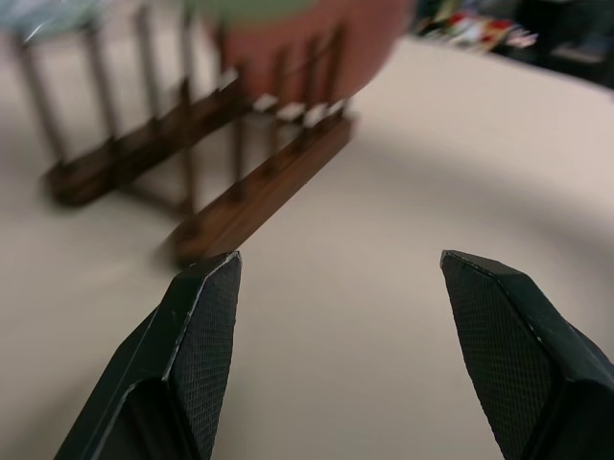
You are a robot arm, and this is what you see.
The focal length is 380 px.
The distance from the rack near (240,181) to the point at (357,121) is 18.8cm.
Compared with the point at (224,352), the rack near (240,181) is farther from the lens by 13.5cm.
Taking the point at (250,241) as the reference, the point at (215,93) is farther away by 10.6cm.
The distance from the camera to the point at (206,210) comes out to 21.6cm.
The straight-line distance between the point at (250,241) and the point at (167,257) is 4.8cm.
The point at (224,352) and the point at (285,171) sit about 18.5cm from each other.
